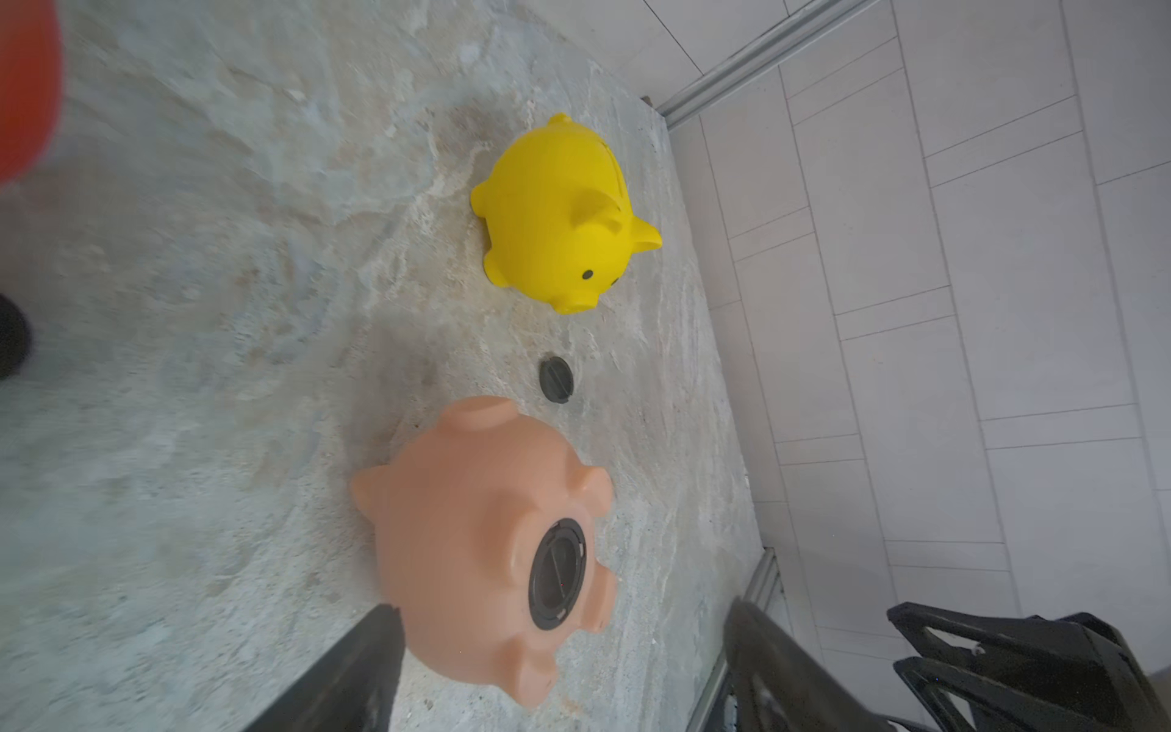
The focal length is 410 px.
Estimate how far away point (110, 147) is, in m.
0.156
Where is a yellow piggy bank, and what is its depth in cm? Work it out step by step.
Pixel: (567, 232)
Endpoints: (492, 281), (618, 166)
Size in the image = √((618 − 492)² + (281 − 166)²) = 171 px
Actual size ≈ 11.3 cm
Depth = focal length × actual size / size in the image = 410 × 11.3 / 171 = 27.1 cm
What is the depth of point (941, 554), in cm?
60.6
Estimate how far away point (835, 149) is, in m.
0.594
